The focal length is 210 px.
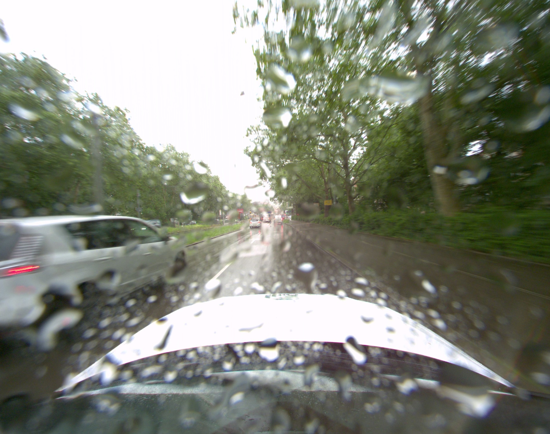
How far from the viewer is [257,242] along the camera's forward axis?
41.6 ft

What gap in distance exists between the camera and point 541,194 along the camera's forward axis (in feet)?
27.1

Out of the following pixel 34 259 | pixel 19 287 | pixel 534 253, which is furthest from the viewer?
pixel 534 253

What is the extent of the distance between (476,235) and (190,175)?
188 feet

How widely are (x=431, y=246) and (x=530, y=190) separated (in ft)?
17.9

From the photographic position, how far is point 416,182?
18675 mm

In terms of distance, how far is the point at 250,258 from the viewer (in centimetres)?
776

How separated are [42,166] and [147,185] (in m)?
38.5

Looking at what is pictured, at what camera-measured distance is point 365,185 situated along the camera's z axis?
3618 cm

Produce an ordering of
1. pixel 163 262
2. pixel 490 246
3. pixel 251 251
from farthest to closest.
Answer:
pixel 251 251 → pixel 490 246 → pixel 163 262

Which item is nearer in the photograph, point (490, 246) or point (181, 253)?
point (181, 253)

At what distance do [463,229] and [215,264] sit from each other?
8587 millimetres

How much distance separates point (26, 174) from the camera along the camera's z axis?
22.7m

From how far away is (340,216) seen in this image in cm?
2105

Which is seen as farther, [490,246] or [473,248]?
[473,248]

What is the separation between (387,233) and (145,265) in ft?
39.1

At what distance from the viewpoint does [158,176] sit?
46392 millimetres

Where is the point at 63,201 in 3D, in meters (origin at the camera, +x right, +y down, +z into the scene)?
(-29.01, -1.87, 27.75)

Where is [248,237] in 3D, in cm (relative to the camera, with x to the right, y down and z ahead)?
(-451, 327, 3066)

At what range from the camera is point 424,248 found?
7479 mm

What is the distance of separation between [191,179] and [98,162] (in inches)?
1990

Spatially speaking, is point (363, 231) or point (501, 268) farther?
point (363, 231)

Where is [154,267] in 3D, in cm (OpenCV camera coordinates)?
(-261, 107, 431)
